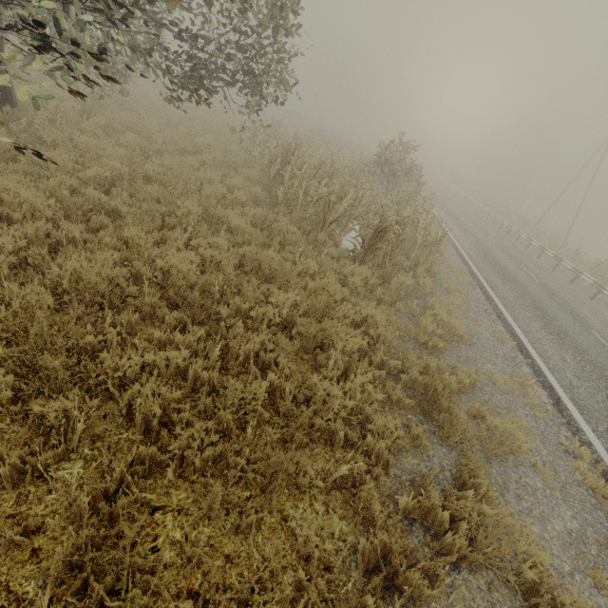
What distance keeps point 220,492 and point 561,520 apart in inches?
169

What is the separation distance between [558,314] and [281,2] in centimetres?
1282

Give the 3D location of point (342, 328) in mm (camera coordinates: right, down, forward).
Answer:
(666, 420, 5266)

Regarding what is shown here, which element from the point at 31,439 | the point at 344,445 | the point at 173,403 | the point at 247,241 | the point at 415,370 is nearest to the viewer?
the point at 31,439

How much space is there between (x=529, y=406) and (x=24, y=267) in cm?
869

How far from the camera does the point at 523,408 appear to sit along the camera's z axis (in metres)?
5.56

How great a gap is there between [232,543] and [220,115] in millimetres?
25766

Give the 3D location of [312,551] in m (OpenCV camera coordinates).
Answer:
(0.07, 2.05, 2.52)

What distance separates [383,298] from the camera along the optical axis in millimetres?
7191

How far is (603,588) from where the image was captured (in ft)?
10.6

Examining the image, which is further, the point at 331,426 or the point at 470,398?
the point at 470,398

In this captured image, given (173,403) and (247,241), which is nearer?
(173,403)

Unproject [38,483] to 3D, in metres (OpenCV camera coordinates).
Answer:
(-2.19, 1.48, 2.51)

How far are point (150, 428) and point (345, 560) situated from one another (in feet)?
7.45

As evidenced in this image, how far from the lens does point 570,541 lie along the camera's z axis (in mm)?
3604

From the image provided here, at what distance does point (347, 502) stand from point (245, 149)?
16.4 m

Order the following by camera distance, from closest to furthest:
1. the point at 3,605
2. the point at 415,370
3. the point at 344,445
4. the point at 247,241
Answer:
the point at 3,605 → the point at 344,445 → the point at 415,370 → the point at 247,241

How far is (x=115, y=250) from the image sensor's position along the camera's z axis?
17.2 feet

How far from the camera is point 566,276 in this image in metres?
19.2

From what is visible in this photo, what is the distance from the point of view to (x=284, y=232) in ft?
25.5

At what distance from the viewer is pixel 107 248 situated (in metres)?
5.21

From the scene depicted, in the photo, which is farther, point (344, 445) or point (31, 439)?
point (344, 445)

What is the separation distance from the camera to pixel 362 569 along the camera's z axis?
108 inches
